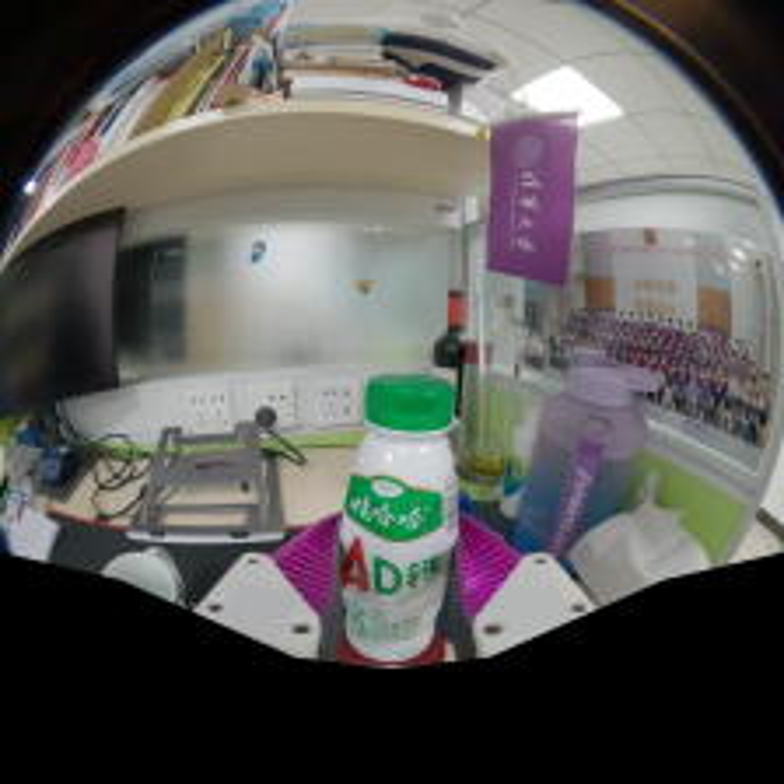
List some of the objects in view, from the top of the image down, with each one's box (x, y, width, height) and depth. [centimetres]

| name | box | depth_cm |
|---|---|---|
| purple pennant flag | [486, 116, 92, 171] | 22.2 |
| dark wine bottle | [434, 287, 32, 126] | 52.2 |
| purple water bottle | [514, 368, 148, 192] | 19.2 |
| white power socket | [312, 378, 52, 49] | 53.6 |
| white power socket | [186, 385, 48, 49] | 46.4 |
| white power socket | [245, 385, 53, 45] | 50.0 |
| black power plug | [256, 406, 20, 24] | 48.4 |
| gray laptop stand | [126, 424, 161, 118] | 32.2 |

